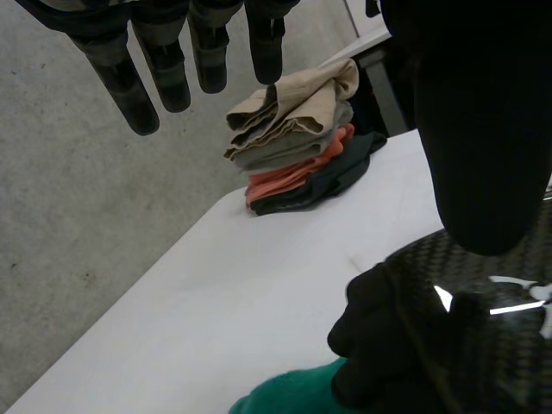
Operator: I need to know which of point (x=269, y=341) and point (x=180, y=273) is farther from the camera.
Robot: point (x=180, y=273)
Operator: When you look at this picture and think about how far things are from the camera, which would you say is nearer, point (x=324, y=174) or point (x=291, y=70)?
Robot: point (x=324, y=174)
Operator: Measure how far point (x=324, y=174) and point (x=2, y=316) are from each other. [meters]
Robot: approx. 0.552 metres
Operator: Checking: how far is point (x=2, y=316) from my camera right now (meters)?
Robot: approx. 0.521 metres
Operator: Camera distance of point (x=191, y=273) (meters)?
Robot: approx. 0.597 metres
Operator: Point (x=5, y=137) — depth (meters)?
Robot: approx. 0.573 metres
Operator: what's the real distance point (x=180, y=273) to point (x=269, y=341)
[meters]
Robot: approx. 0.320 metres
Operator: Straight-line distance, point (x=5, y=137) to point (x=191, y=273) (meters)?
Robot: approx. 0.394 metres
